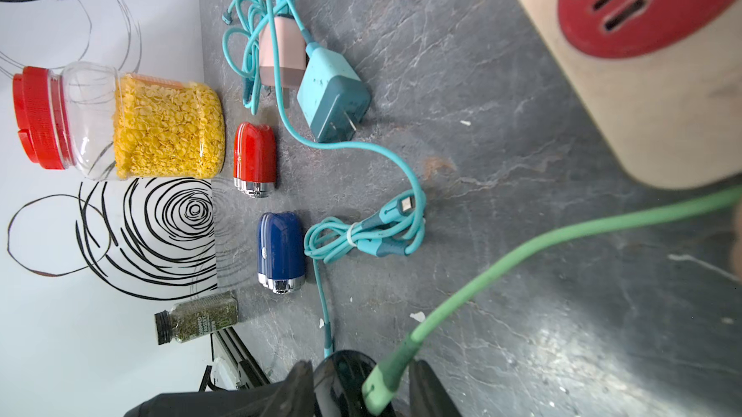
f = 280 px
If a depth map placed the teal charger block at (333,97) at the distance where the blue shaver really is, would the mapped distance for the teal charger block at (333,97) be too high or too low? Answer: Too high.
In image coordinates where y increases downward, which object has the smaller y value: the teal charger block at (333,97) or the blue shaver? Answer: The teal charger block.
